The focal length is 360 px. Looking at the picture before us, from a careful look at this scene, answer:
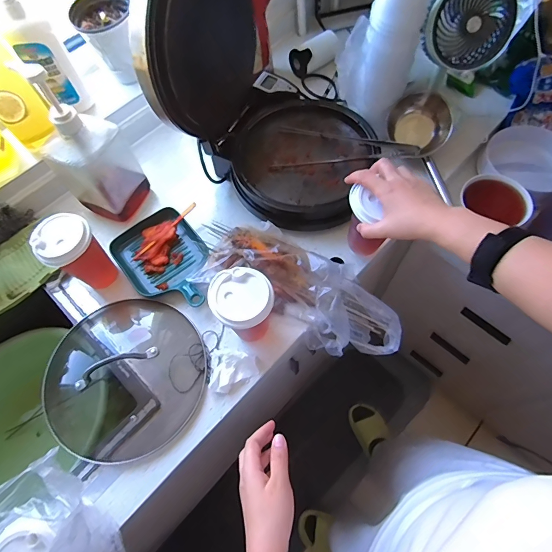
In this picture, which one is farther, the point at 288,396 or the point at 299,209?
the point at 288,396

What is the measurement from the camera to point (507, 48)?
2.660 ft

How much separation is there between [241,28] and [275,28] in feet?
1.210

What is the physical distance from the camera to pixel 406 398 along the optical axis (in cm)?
132.8

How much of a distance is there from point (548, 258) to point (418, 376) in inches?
42.49

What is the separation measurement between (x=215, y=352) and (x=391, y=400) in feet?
3.121

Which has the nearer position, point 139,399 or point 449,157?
point 139,399

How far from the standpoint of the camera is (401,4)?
567 millimetres

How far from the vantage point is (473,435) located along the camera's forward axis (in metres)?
1.250

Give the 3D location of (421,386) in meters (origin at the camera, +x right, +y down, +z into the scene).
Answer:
(0.536, 0.407, 1.335)

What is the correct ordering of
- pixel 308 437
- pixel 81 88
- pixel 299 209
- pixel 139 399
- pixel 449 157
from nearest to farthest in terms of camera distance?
1. pixel 139 399
2. pixel 299 209
3. pixel 81 88
4. pixel 449 157
5. pixel 308 437

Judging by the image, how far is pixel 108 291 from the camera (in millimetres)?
672

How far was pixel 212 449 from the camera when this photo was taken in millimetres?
1196

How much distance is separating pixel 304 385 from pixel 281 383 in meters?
0.091

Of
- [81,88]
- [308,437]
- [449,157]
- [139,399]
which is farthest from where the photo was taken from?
[308,437]

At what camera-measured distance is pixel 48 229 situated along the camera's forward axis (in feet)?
1.835

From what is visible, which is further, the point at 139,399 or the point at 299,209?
the point at 299,209

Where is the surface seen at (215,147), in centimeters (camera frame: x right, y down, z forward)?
(-11.6, -24.7, 70.0)

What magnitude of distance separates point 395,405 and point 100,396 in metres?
1.046

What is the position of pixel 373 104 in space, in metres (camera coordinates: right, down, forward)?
(0.194, -0.340, 0.721)

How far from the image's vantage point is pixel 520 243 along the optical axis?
1.263 feet

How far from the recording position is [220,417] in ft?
1.862

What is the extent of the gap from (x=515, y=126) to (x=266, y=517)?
89.9 centimetres
